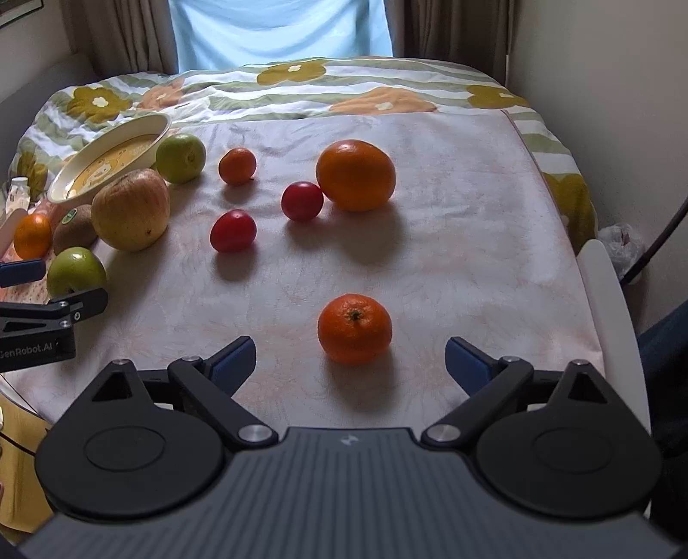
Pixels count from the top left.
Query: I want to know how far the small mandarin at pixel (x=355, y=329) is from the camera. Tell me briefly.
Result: Around 15.5 cm.
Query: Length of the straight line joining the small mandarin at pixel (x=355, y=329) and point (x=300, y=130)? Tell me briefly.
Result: About 27.0 cm.
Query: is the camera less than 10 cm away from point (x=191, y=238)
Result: no
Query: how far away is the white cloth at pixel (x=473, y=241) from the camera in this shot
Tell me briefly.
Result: It's 22.0 cm away.
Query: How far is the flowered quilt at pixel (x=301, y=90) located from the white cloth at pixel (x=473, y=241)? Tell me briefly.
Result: Close to 88.5 cm.
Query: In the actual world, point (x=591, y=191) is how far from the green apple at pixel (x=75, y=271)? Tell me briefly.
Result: About 107.8 cm apart.
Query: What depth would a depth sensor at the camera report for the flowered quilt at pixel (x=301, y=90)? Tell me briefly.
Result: It's 89.3 cm away.
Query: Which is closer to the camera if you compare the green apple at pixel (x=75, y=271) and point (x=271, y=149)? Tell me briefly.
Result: That would be the green apple at pixel (x=75, y=271).
